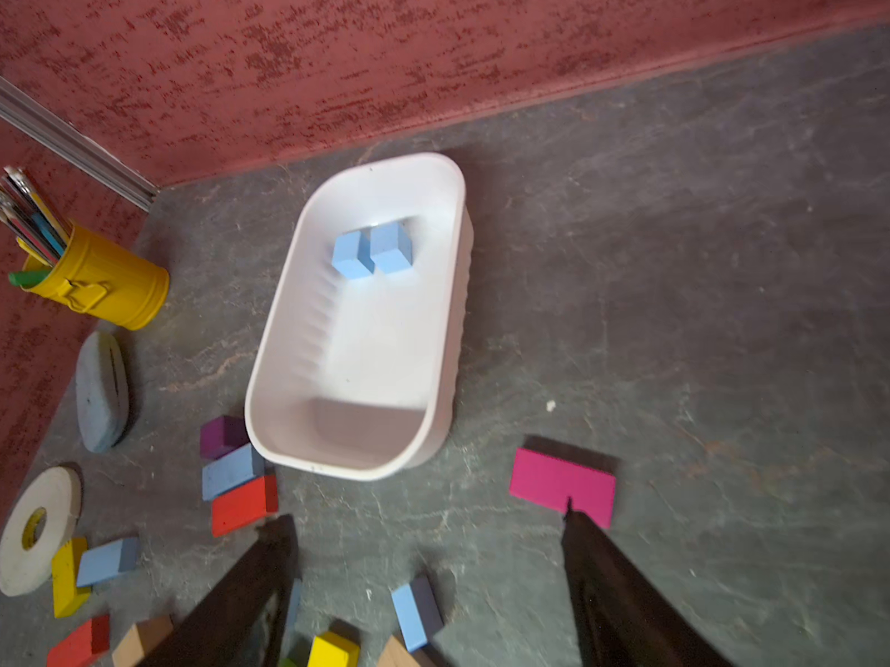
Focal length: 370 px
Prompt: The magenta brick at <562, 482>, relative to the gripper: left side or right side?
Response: right

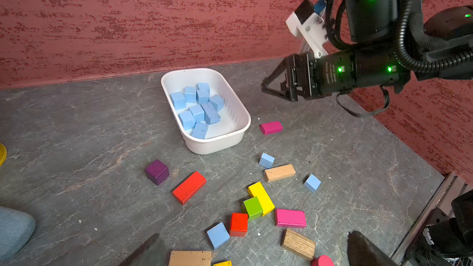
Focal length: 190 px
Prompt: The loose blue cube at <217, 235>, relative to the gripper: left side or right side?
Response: left

